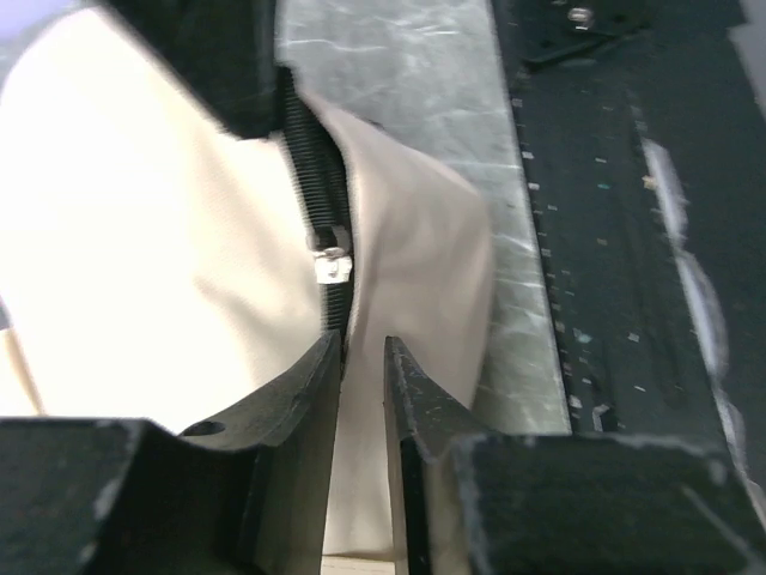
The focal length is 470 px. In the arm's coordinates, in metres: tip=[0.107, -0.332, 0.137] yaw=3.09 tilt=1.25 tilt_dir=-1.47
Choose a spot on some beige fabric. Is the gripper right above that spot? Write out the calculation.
Beige fabric: at (160, 292)
Where the gripper would land: (370, 349)
Error right in the picture ~ -0.061 m
Error up in the picture ~ 0.017 m
Picture right, in the arm's axes = (cos(yaw), sin(yaw)) = (cos(3.09), sin(3.09)) = (-0.999, 0.052)
Picture up, in the arm's axes = (-sin(yaw), cos(yaw)) = (-0.052, -0.999)
Move = error right * picture right + error up * picture up = -0.061 * (-0.999, 0.052) + 0.017 * (-0.052, -0.999) = (0.060, -0.020) m
Goal = tip + move = (0.107, -0.332) + (0.060, -0.020) = (0.167, -0.352) m
Distance to move = sqrt(0.060**2 + (-0.020)**2) = 0.063 m
Lined up (within 0.02 m)? 0.063 >= 0.02, so no
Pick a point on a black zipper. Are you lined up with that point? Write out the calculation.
Black zipper: at (317, 158)
Where the gripper would land: (370, 349)
Error right in the picture ~ -0.002 m
Error up in the picture ~ 0.051 m
Picture right, in the arm's axes = (cos(yaw), sin(yaw)) = (cos(3.09), sin(3.09)) = (-0.999, 0.052)
Picture up, in the arm's axes = (-sin(yaw), cos(yaw)) = (-0.052, -0.999)
Move = error right * picture right + error up * picture up = -0.002 * (-0.999, 0.052) + 0.051 * (-0.052, -0.999) = (-0.001, -0.051) m
Goal = tip + move = (0.107, -0.332) + (-0.001, -0.051) = (0.106, -0.383) m
Distance to move = sqrt((-0.001)**2 + (-0.051)**2) = 0.051 m
Lined up (within 0.02 m)? 0.051 >= 0.02, so no
